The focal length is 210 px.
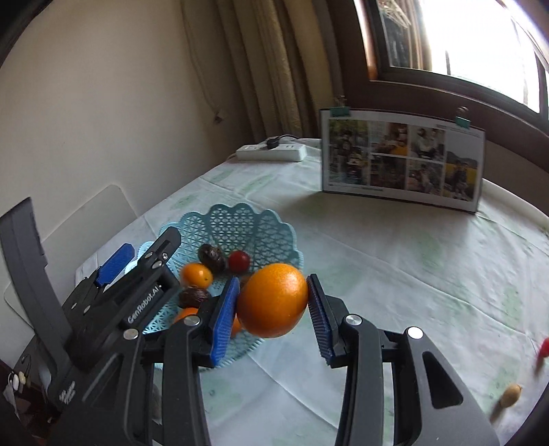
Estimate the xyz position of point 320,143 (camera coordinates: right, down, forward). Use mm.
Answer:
(81, -139, 328)

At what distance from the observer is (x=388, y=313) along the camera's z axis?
0.176m

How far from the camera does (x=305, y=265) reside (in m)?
0.249

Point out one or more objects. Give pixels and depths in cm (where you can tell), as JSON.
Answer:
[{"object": "photo calendar", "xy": [401, 161], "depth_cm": 27.6}, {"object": "small tan fruit", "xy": [510, 391]}, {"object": "table", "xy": [394, 260], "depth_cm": 22.3}, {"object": "light-blue lattice basket", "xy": [240, 223], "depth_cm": 27.7}, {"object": "big orange", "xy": [272, 300], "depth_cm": 10.1}]

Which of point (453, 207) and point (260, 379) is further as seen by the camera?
point (453, 207)

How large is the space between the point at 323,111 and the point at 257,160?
25.6cm

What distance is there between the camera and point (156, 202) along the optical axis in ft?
2.396

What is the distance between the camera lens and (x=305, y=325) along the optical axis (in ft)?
0.622

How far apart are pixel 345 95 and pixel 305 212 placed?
2.070ft

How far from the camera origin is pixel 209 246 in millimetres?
250

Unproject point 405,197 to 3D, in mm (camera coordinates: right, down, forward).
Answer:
(217, -46, 295)

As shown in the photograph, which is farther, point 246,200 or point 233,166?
point 233,166

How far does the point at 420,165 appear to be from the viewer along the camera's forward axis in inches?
10.38

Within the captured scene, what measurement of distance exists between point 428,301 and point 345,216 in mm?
172

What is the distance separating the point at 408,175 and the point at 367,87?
1.723ft

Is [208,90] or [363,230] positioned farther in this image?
[208,90]

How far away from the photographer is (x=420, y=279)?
192 millimetres

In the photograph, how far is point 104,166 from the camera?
53.3 cm
